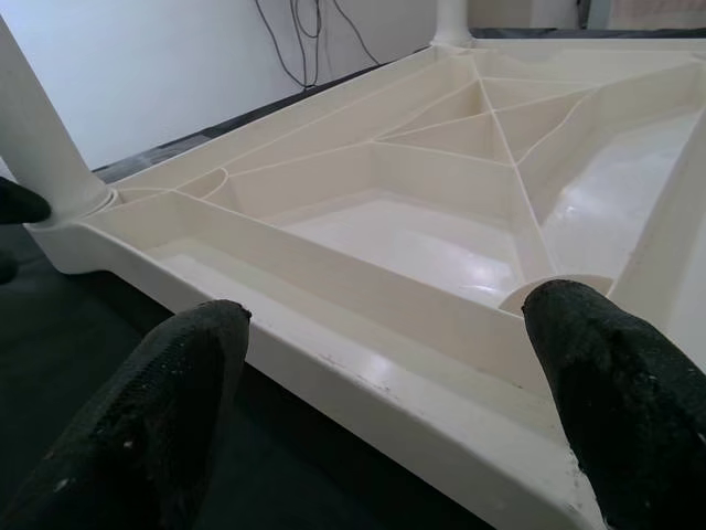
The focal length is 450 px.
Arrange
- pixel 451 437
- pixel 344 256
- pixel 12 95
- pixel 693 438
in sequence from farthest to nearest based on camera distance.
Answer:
pixel 12 95 → pixel 344 256 → pixel 451 437 → pixel 693 438

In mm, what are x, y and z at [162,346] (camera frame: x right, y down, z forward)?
(-32, 14, 74)

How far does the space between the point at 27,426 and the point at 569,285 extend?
0.22 metres

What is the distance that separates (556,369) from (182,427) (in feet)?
0.22

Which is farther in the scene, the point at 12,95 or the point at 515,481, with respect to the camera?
the point at 12,95

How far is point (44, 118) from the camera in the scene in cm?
25.5

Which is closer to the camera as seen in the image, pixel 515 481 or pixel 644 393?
pixel 644 393

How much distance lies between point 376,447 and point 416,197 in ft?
0.51

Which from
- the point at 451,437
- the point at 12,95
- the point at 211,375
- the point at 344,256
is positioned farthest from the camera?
the point at 12,95

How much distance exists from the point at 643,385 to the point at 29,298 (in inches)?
12.29

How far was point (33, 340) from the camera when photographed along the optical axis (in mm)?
236

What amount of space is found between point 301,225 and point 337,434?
0.13 metres

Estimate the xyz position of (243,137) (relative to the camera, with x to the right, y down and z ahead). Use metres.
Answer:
(-0.076, -0.088, 0.308)

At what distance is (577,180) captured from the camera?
0.811ft

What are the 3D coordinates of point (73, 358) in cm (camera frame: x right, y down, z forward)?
(-13.9, 4.7, 22.1)

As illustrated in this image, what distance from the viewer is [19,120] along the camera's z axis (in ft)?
0.81

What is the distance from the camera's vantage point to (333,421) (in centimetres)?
14.5

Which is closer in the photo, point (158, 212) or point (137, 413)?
point (137, 413)

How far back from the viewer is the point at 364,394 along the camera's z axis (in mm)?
133

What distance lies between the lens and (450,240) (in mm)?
220

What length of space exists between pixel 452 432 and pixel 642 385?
0.207ft

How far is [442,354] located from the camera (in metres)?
0.15

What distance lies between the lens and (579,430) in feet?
0.25
